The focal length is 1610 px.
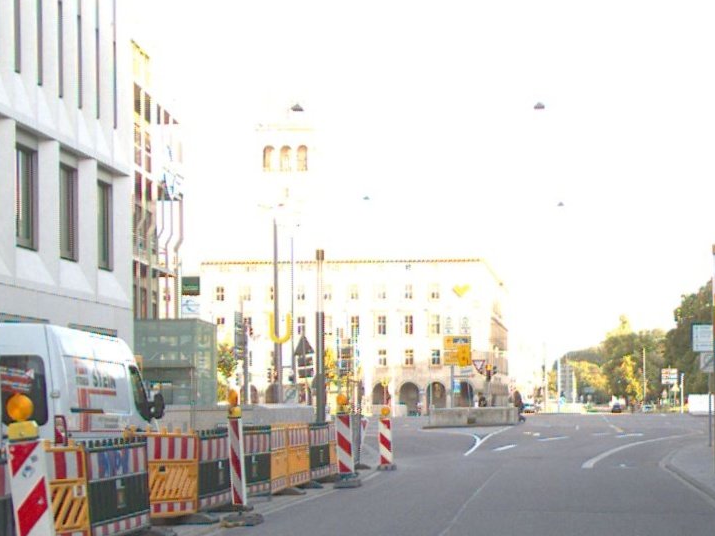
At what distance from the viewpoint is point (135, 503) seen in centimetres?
1777

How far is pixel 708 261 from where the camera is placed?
106 ft

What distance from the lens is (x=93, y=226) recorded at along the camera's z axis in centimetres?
3655

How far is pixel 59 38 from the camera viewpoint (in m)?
34.6

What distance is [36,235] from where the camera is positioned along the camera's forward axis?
33623 mm

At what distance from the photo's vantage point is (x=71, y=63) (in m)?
35.6

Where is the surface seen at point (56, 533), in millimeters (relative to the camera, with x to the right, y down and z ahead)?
(-2803, 2383, 15548)

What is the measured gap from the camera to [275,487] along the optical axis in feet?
81.9

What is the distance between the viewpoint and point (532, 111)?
49224 millimetres

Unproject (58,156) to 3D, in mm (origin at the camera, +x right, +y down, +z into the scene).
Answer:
(-5993, -2115, 34266)

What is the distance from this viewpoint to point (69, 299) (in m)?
34.6
